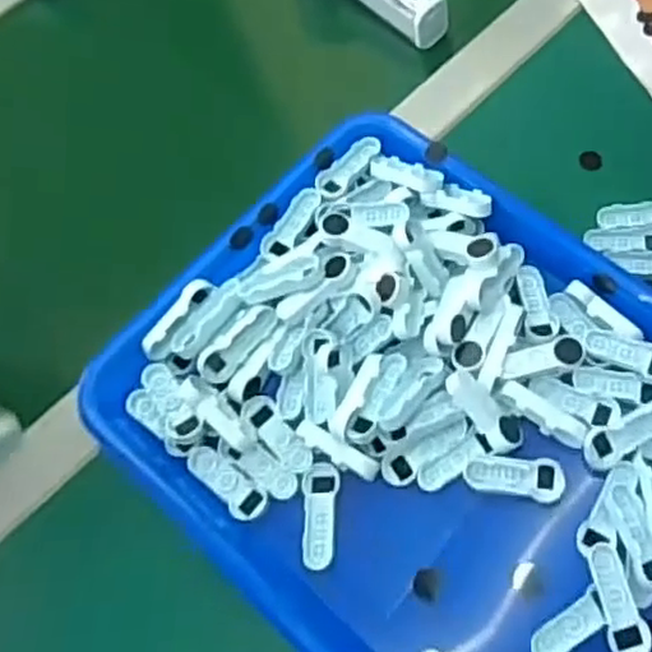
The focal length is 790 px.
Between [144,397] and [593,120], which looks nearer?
[144,397]

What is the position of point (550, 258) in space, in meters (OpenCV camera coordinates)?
(0.132, -0.039, 0.450)

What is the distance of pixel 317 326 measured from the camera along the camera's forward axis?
1.522ft

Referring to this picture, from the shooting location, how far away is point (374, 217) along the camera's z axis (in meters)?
0.476

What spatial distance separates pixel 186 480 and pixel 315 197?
0.574 ft

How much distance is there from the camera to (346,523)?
0.445 meters

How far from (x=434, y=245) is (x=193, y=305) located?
0.143 metres

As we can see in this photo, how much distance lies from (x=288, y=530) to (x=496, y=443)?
0.116 meters

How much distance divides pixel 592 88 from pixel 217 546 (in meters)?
0.418

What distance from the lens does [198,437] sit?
47.6 centimetres

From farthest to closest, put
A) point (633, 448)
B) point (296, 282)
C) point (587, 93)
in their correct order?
point (587, 93), point (296, 282), point (633, 448)

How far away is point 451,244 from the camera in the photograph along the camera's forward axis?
46.1 centimetres

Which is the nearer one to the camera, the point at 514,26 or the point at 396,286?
the point at 396,286

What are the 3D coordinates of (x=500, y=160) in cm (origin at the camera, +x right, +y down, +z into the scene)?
(14.0, -13.2, 61.3)

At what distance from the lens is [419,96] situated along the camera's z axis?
0.527 m

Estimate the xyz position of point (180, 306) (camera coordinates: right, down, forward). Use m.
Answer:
(-0.079, -0.013, 0.481)

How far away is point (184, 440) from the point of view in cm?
47.7

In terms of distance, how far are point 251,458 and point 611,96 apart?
378 mm

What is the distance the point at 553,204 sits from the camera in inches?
24.38

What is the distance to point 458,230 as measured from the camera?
47.5cm

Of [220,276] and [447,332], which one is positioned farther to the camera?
[220,276]

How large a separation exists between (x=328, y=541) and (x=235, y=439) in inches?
2.87

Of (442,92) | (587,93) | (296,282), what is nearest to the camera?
(296,282)
